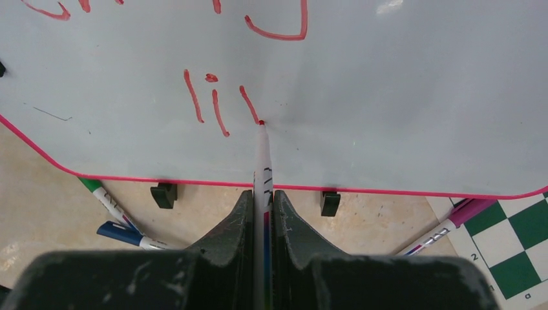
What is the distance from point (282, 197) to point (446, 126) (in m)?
0.119

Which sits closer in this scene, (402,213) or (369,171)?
(369,171)

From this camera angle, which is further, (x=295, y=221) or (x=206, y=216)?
(x=206, y=216)

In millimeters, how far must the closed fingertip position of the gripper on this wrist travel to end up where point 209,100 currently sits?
68

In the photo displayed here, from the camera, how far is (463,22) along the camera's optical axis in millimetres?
120

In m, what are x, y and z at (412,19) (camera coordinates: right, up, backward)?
(0.060, 0.060, -0.120)

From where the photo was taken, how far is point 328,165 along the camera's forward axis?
21.4 cm

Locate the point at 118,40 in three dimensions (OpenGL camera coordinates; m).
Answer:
(-0.078, 0.059, -0.139)

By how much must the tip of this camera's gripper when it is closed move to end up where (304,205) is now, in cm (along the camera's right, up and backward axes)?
(3.3, -2.7, -12.3)

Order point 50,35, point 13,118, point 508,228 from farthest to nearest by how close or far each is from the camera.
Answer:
1. point 508,228
2. point 13,118
3. point 50,35

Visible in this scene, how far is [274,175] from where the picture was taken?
0.231 meters

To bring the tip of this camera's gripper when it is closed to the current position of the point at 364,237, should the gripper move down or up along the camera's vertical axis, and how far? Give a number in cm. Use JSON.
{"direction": "down", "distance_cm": 5.9}

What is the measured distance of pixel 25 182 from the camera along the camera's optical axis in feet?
0.940

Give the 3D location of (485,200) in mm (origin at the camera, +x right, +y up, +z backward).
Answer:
(192, -40, -251)

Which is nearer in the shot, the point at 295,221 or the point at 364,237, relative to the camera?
the point at 295,221

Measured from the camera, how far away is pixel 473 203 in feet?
0.834

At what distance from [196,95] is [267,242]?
104 millimetres

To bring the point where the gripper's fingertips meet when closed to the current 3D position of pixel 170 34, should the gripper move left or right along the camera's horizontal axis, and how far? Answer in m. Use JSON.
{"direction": "left", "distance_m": 0.046}

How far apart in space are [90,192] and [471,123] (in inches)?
13.16

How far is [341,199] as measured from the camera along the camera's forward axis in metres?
0.269

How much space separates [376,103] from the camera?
161 mm

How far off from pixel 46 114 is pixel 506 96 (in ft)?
0.939

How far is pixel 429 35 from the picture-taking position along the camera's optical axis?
0.126 m

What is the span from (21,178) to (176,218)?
168 millimetres

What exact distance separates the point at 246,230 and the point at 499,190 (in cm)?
24.2

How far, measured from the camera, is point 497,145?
18.3 cm

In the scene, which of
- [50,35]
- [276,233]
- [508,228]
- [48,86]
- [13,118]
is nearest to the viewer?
[276,233]
